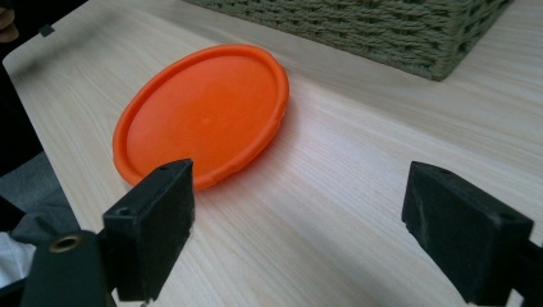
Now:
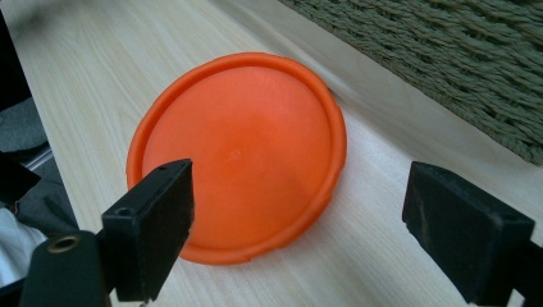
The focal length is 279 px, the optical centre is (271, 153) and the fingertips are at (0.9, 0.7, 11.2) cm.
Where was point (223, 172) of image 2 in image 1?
[195, 135]
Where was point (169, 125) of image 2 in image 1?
[149, 111]
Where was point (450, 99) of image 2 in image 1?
[367, 49]
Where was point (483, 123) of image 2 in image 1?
[393, 59]
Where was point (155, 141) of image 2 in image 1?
[137, 126]
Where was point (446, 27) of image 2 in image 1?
out of view
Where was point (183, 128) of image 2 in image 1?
[161, 111]
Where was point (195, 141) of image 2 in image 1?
[172, 120]
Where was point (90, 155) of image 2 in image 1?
[81, 151]
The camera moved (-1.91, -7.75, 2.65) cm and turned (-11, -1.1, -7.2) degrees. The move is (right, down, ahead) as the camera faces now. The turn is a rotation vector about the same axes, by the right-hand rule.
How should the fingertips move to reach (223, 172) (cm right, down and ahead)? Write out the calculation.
Match in image 1: (195, 135)
Lens distortion: small
Corrected for the turn = (195, 135) rotated by (11, 1.1, 7.2) degrees = (205, 71)
Shift in y = 71 - 172 = -101 px
Pixels from centre = 71 - 153 = -82 px
Depth = (focal length × move down - pixels from centre × move ahead) / shift = (279 × (-7.75) - (-82) × 2.65) / (-101) = (-2162.25 - (-217.3)) / (-101) = -1944.95 / (-101) = 19.3 cm
Right of the camera = (x - centre x) × depth / focal length = (223 - 271) × 19.3 / 279 = -3.3 cm
Down from the camera = (y - centre y) × depth / focal length = (172 - 153) × 19.3 / 279 = 1.3 cm
From the fingertips = (right, down, depth) - fingertips = (-3.3, 1.3, 19.3) - (0.9, 0.7, 11.2) = (-4.2, 0.6, 8.1) cm
Between the fingers? no
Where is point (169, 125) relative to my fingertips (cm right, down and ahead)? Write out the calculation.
Match in image 1: (149, 111)
Lens distortion: small
Corrected for the turn = (149, 111) rotated by (11, 1.1, 7.2) degrees = (159, 39)
Shift in y = 39 - 125 = -86 px
Pixels from centre = 39 - 153 = -114 px
Depth = (focal length × move down - pixels from centre × move ahead) / shift = (279 × (-7.75) - (-114) × 2.65) / (-86) = (-2162.25 - (-302.1)) / (-86) = -1860.15 / (-86) = 21.6 cm
Right of the camera = (x - centre x) × depth / focal length = (169 - 271) × 21.6 / 279 = -7.9 cm
Down from the camera = (y - centre y) × depth / focal length = (125 - 153) × 21.6 / 279 = -2.2 cm
From the fingertips = (right, down, depth) - fingertips = (-7.9, -2.2, 21.6) - (0.9, 0.7, 11.2) = (-8.8, -2.9, 10.4) cm
Between the fingers? no
